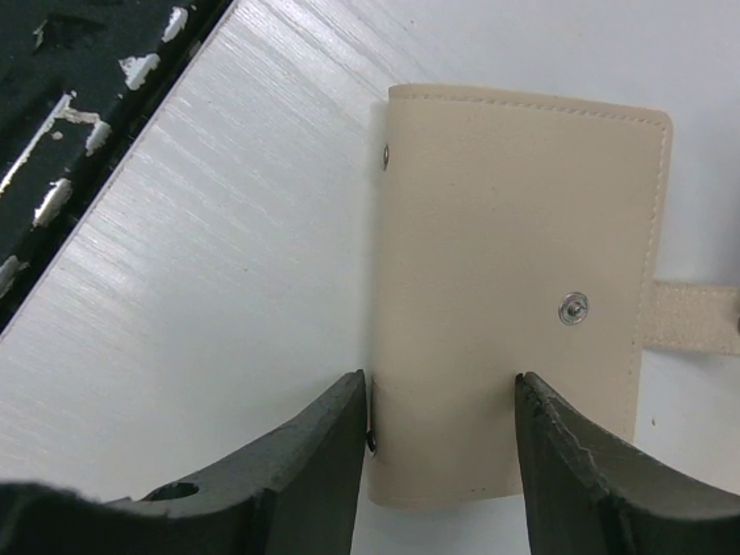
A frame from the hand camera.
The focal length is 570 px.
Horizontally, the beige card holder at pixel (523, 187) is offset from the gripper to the right.
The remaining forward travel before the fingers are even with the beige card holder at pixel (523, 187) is three centimetres.
